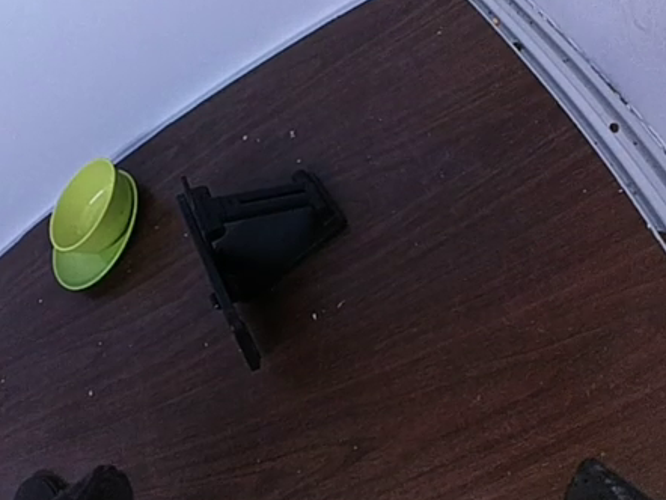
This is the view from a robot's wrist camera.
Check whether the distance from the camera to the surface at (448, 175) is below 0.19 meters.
Nope.
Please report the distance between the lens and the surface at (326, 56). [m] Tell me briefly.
Around 0.509 meters.
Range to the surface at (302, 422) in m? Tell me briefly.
Roughly 0.361 meters from the viewpoint.
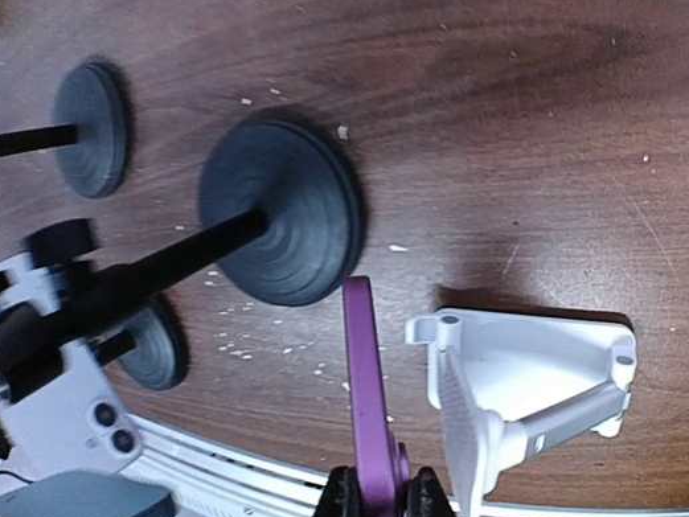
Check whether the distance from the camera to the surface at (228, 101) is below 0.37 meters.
Yep.
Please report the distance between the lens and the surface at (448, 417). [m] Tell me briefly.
Around 0.188 meters.
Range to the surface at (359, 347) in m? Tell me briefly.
Roughly 0.105 meters from the viewpoint.
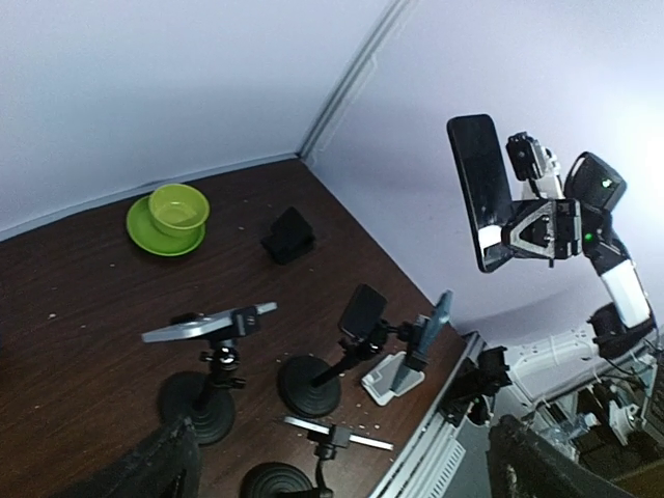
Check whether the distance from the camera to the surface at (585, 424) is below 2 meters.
Yep.
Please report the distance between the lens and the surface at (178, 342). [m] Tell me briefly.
Around 0.496 meters.
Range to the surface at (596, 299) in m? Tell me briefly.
Roughly 0.665 meters from the viewpoint.
